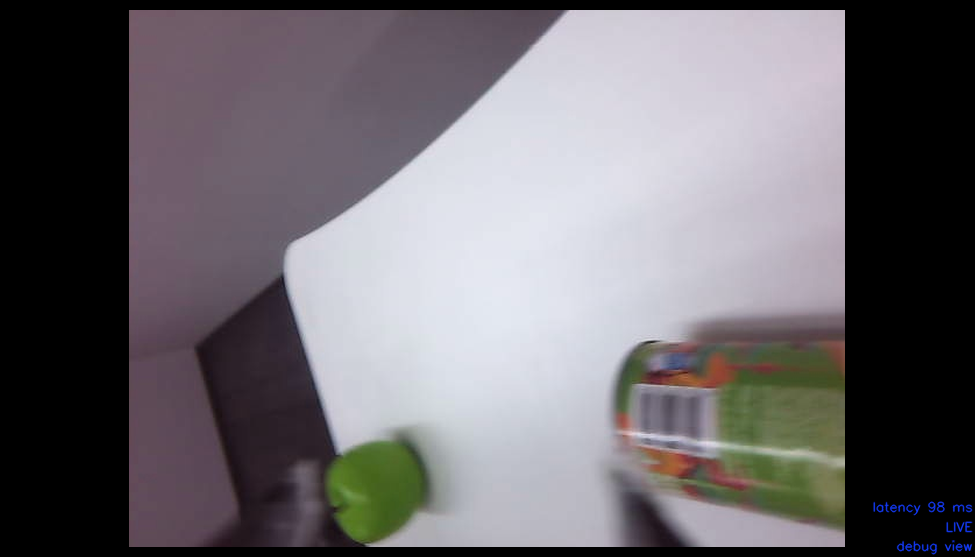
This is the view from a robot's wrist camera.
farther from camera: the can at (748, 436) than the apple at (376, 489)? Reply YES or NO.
NO

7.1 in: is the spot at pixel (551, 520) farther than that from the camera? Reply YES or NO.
YES

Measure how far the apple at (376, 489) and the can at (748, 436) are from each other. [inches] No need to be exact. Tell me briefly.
Straight line: 13 in.

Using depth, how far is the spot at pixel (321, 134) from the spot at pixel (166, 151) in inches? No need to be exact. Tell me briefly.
Close to 11 in.

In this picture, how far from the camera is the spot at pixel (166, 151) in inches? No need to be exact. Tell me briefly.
About 37 in.

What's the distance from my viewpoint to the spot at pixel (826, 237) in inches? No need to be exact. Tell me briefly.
I'd say 8 in.

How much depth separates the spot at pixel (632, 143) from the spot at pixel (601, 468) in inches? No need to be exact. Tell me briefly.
Estimated 2 in.

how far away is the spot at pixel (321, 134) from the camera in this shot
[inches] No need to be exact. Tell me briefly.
About 42 in.

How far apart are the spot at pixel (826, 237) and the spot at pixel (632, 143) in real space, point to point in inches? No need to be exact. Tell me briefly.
~4 in

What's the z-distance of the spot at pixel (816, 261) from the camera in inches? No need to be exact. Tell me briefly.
Its depth is about 9 in.

